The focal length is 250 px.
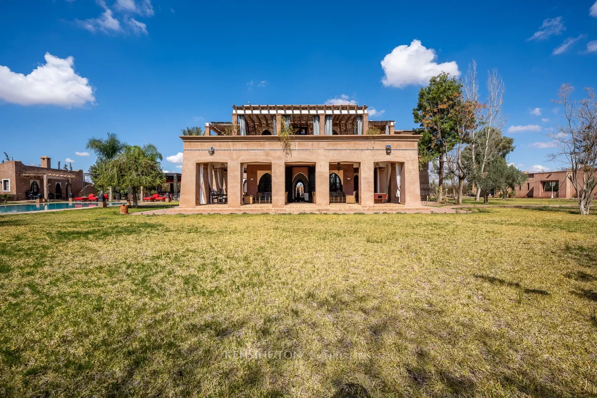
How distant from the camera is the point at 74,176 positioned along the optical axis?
38125 mm

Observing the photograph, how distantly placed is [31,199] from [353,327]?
151 ft

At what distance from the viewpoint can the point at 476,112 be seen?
74.5ft

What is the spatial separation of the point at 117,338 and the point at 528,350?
3.61 meters

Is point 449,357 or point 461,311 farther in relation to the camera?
point 461,311

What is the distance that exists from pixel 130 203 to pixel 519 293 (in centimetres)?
2491

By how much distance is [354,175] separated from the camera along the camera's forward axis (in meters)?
20.9

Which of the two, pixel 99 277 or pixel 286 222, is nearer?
pixel 99 277

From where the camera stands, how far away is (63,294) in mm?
3330

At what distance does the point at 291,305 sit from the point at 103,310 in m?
2.15

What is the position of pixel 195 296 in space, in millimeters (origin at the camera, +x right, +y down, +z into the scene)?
(-1323, 1252, 3232)

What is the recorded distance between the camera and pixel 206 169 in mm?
16359

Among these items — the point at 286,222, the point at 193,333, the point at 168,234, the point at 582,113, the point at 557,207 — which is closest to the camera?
the point at 193,333

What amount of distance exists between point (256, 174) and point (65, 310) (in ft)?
63.0

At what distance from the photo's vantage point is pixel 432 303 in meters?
3.02

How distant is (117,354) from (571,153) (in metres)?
19.3

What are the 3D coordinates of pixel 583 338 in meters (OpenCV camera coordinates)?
(2.59, 1.27, 2.29)

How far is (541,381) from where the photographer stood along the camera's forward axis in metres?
1.79

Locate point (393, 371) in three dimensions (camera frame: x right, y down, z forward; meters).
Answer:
(0.71, 1.28, 1.88)

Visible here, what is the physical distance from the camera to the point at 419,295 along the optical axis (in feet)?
10.6

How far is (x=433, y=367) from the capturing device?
6.32ft

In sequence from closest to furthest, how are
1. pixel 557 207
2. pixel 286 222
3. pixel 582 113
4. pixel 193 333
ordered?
pixel 193 333, pixel 286 222, pixel 582 113, pixel 557 207

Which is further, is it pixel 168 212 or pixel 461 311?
pixel 168 212
